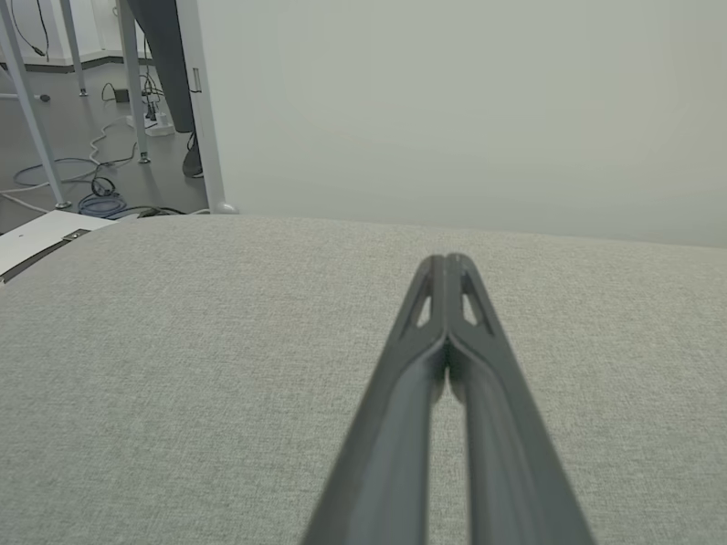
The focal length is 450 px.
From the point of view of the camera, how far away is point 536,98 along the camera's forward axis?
57.7 centimetres

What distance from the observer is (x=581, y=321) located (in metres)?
0.322

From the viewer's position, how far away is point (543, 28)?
0.527m

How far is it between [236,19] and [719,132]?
0.694 metres

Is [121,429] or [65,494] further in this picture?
[121,429]

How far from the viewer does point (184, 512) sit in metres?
0.229

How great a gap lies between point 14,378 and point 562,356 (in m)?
0.350

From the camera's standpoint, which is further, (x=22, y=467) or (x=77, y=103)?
(x=77, y=103)

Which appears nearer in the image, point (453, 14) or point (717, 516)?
point (717, 516)

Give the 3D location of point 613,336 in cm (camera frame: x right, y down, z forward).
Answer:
(18.3, 4.8, 30.7)

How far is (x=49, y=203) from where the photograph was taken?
4.366ft

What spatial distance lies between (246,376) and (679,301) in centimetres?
34.2

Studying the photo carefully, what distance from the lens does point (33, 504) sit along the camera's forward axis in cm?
23.6

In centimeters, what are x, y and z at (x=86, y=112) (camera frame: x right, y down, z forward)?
(-123.9, -72.4, 211.1)

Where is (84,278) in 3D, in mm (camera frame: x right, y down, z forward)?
(-229, 4, 400)

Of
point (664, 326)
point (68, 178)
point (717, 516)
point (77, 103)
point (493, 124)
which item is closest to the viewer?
point (717, 516)

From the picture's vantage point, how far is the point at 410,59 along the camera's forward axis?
22.95 inches

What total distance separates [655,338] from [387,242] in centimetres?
24.4

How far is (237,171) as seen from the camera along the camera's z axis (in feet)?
2.407

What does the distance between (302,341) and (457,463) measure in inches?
5.12

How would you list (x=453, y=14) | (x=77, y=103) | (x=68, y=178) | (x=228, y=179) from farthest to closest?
(x=77, y=103) → (x=68, y=178) → (x=228, y=179) → (x=453, y=14)

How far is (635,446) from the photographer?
0.236 metres

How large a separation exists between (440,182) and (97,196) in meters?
1.111
